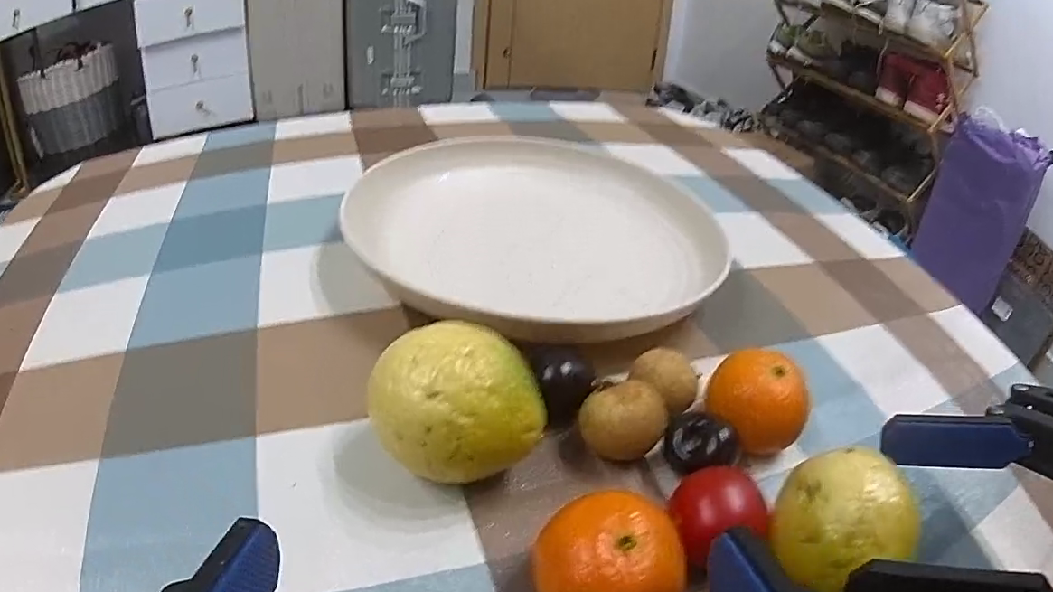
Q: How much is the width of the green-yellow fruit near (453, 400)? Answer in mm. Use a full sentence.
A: A grasp on the green-yellow fruit near (453, 400) requires a jaw opening of about 54 mm.
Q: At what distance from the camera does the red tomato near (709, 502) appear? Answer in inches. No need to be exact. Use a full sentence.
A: Seen from the camera, the red tomato near (709, 502) lies at a depth of 6 in.
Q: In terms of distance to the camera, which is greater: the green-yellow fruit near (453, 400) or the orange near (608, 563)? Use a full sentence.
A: Comparing the green-yellow fruit near (453, 400) with the orange near (608, 563), the object at greater depth is the green-yellow fruit.
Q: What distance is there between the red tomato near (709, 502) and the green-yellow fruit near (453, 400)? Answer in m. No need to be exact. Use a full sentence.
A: distance from the red tomato near (709, 502) to the green-yellow fruit near (453, 400) is roughly 0.09 m
